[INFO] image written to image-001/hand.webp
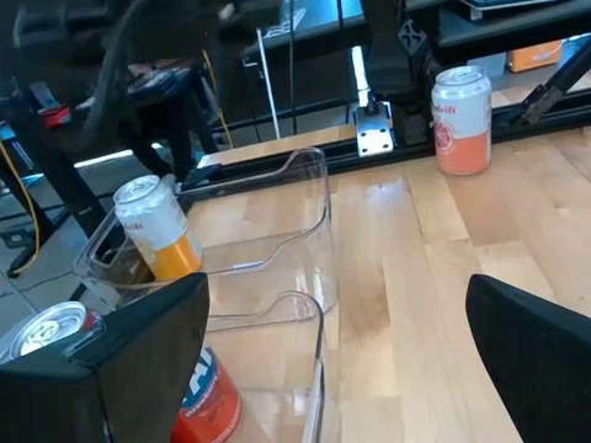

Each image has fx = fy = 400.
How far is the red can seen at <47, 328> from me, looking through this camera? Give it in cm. 28.2 cm.
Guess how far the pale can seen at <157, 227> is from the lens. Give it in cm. 43.4 cm.
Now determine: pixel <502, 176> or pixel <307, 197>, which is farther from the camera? Pixel <307, 197>.
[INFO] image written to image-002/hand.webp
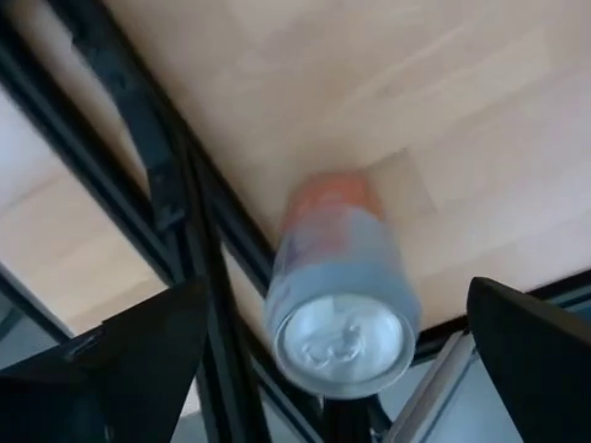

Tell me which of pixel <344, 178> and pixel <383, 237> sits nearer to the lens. Pixel <383, 237>.
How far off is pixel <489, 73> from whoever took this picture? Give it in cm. 23.0 cm.
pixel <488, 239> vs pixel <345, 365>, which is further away Pixel <488, 239>.
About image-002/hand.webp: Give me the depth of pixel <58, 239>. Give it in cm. 29.4 cm.
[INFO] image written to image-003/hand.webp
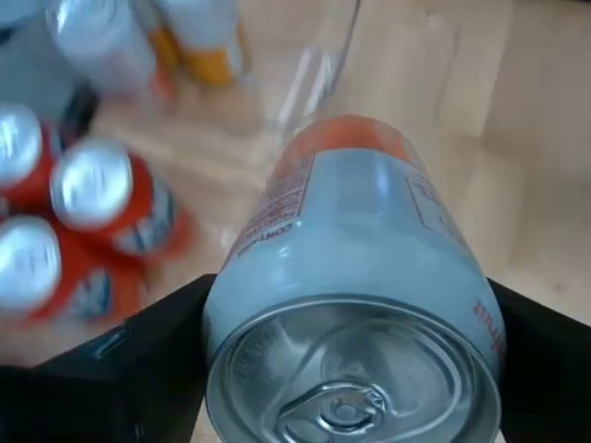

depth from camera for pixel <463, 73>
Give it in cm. 41.1 cm.
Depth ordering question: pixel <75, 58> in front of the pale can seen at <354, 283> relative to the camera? Nope.
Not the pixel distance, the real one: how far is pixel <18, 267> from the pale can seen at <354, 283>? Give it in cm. 23.8 cm.
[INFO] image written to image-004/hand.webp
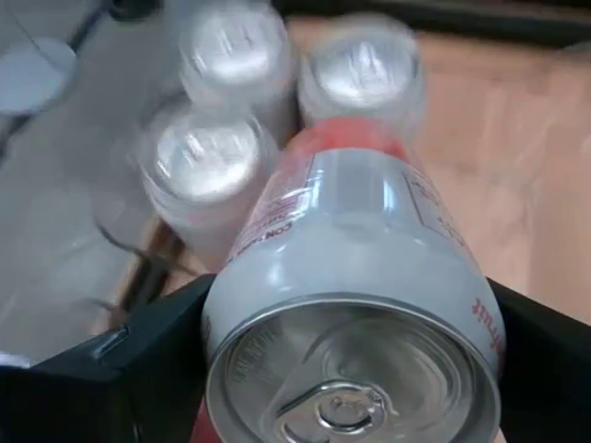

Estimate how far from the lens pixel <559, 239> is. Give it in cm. 27.9 cm.
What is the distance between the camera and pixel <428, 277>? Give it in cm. 7.4 cm.
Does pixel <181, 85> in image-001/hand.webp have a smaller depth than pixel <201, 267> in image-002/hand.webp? Nope.
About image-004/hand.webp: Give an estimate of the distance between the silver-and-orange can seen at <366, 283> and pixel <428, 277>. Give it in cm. 1.2 cm.
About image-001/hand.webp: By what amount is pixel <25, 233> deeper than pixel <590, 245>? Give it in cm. 228.2 cm.
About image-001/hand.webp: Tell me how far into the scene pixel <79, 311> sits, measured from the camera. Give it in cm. 28.8 cm.
